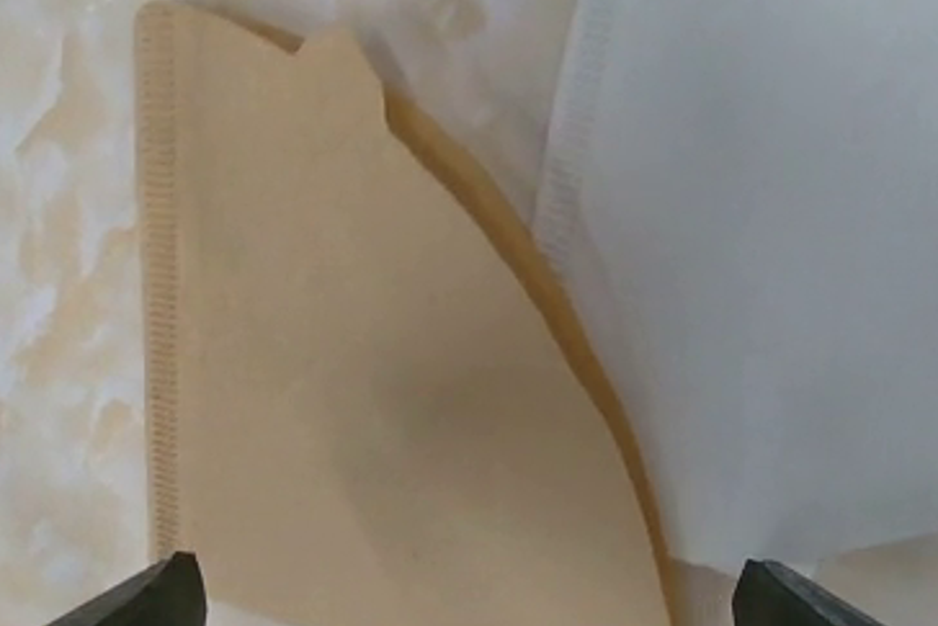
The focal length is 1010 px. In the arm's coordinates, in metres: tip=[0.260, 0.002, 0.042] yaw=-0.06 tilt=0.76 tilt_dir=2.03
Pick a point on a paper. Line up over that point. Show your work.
Paper: at (934, 186)
Spot straight below the gripper: (535, 534)
Gap right in the picture ≈ 0.058 m
Gap up in the picture ≈ 0.058 m
Picture right, in the arm's axes = (cos(yaw), sin(yaw)) = (cos(-0.06), sin(-0.06)) = (0.998, -0.060)
Picture up, in the arm's axes = (-sin(yaw), cos(yaw)) = (0.060, 0.998)
Move = gap right × picture right + gap up × picture up = 0.058 × (0.998, -0.060) + 0.058 × (0.060, 0.998) = (0.061, 0.054) m
Goal = tip + move = (0.260, 0.002) + (0.061, 0.054) = (0.321, 0.056) m
Length of the move = √(0.061² + 0.054²) = 0.081 m
Lined up already (within 0.02 m)? 0.081 ≥ 0.02, so no
